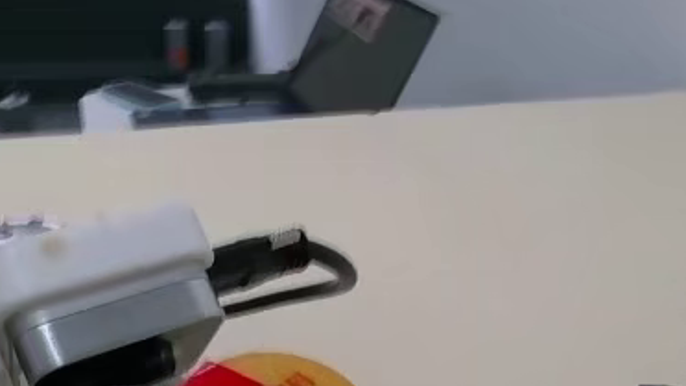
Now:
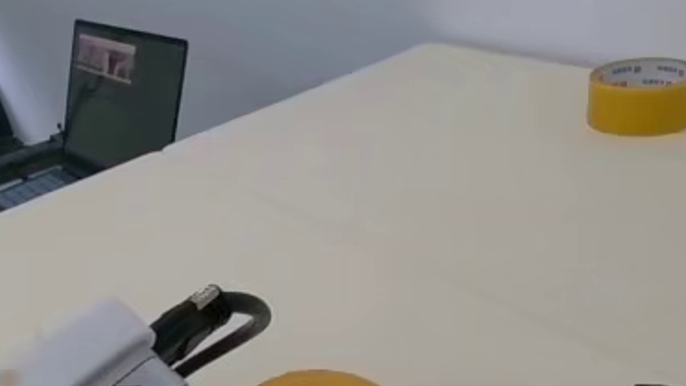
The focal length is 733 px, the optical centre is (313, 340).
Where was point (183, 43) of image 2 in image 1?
[433, 17]
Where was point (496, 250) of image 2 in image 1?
[683, 328]
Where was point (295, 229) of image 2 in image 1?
[476, 233]
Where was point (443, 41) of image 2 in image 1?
out of view
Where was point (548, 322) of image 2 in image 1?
out of view
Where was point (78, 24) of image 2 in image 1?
out of view
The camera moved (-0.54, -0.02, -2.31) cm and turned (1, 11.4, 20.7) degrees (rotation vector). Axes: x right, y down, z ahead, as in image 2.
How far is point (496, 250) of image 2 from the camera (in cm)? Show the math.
In image 1: (683, 328)
Lens distortion: small
Corrected for the turn = (683, 328) rotated by (-1, -11.4, -20.7) degrees = (494, 245)
Shift in y = 245 - 250 = -5 px, too small to triangulate
Depth by eye ≈ 45.6 cm
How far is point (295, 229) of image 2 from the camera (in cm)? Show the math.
In image 1: (476, 233)
Lens distortion: small
Corrected for the turn = (476, 233) rotated by (-1, -11.4, -20.7) degrees = (286, 224)
Shift in x = 286 - 295 = -9 px, too small to triangulate
Depth by eye ≈ 52.2 cm
